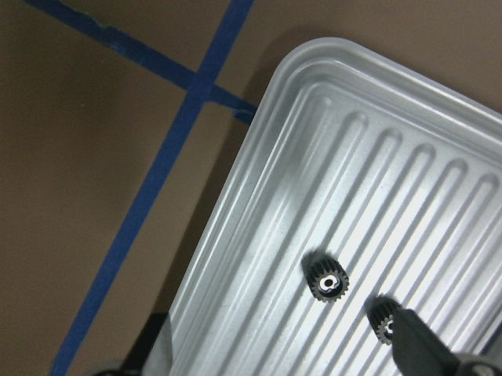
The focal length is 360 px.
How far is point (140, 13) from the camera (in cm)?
17.2
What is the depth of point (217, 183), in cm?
19.4
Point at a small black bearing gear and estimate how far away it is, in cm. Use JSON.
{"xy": [326, 277], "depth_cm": 20.0}
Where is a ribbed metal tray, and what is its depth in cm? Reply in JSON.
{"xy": [369, 164], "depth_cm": 19.1}
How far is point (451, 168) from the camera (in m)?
0.192
